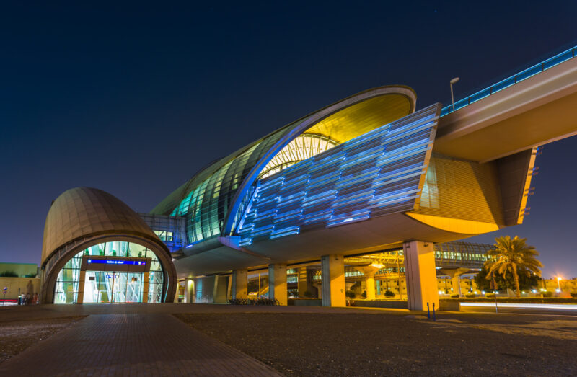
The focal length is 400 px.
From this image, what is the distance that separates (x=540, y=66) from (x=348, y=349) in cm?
1950

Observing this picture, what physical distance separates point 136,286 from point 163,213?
1256 inches

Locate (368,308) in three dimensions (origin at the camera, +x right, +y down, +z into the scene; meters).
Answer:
(6.59, 9.97, 32.84)

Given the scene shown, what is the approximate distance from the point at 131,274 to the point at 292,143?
885 inches

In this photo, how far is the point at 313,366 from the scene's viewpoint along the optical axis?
7262 millimetres

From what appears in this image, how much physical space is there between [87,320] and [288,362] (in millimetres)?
13088

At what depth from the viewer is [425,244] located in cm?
2975

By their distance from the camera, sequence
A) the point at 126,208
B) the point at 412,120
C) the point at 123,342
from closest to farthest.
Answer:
the point at 123,342 < the point at 412,120 < the point at 126,208

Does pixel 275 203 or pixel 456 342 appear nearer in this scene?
pixel 456 342

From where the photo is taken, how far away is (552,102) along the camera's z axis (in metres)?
20.9

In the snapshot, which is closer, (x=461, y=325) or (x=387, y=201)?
(x=461, y=325)

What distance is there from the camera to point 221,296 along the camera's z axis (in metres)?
58.6

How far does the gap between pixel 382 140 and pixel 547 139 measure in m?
10.1

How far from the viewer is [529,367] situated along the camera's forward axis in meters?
7.39

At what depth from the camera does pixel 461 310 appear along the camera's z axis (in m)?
29.8

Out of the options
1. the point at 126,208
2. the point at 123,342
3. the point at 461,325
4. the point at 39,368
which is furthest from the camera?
the point at 126,208

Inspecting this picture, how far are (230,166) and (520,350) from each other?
139 ft

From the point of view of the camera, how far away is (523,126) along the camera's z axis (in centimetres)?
2344

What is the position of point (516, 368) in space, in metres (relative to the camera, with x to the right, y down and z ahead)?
(4.20, 3.32, 7.30)

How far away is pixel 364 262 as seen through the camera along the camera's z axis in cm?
5172

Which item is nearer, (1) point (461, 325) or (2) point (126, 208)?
(1) point (461, 325)

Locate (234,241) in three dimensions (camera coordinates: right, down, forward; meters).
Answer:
(-5.78, 5.59, 42.16)

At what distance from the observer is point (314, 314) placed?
23.1 metres
